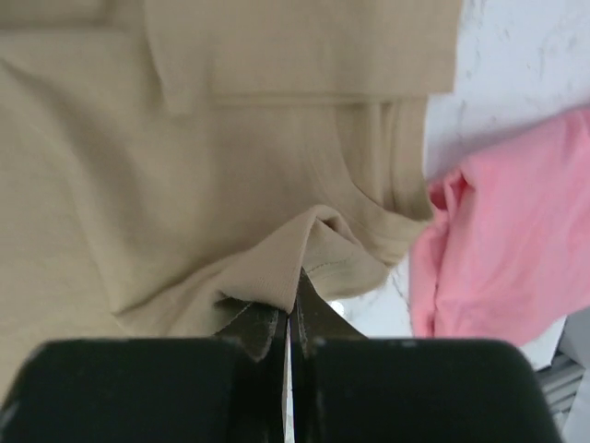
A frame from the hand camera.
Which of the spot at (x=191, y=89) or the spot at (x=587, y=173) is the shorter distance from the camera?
The closer one is the spot at (x=191, y=89).
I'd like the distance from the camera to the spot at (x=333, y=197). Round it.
The camera is 9 inches from the spot at (x=333, y=197).
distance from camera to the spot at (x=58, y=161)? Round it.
I'd say 6 inches.
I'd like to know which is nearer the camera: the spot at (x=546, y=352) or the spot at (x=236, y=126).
Should be the spot at (x=236, y=126).
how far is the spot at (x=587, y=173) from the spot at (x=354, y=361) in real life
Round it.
About 13 inches.
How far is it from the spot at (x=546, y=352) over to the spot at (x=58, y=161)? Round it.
20 inches or so.
